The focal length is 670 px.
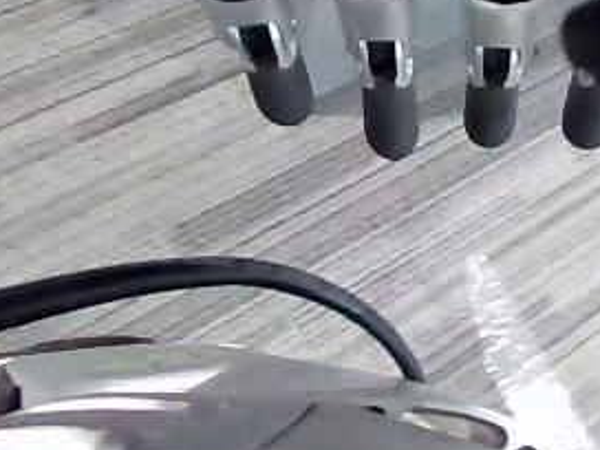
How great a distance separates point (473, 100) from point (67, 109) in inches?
21.01

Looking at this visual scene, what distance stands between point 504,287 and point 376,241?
14.2 centimetres

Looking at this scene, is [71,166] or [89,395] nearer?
[89,395]

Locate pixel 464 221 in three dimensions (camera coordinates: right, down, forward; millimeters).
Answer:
(167, -3, 666)

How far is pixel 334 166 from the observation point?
666 mm

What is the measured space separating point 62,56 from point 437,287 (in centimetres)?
40.2

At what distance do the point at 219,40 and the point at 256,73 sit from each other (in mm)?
525

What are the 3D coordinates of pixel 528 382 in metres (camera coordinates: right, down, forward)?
(0.232, 0.164, 0.653)

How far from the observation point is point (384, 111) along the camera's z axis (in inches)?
7.64

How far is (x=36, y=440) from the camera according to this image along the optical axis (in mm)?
182

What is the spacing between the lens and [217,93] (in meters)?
0.67

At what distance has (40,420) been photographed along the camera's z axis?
222mm

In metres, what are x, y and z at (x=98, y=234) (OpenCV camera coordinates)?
(-0.170, 0.008, 0.650)

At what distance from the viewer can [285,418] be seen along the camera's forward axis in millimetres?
183

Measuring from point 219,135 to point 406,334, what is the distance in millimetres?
261

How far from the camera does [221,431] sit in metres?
0.18

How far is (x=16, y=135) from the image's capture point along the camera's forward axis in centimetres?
65.6

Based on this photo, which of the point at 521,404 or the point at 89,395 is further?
the point at 521,404

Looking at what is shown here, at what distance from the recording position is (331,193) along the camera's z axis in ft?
2.18

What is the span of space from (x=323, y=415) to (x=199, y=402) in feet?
0.18
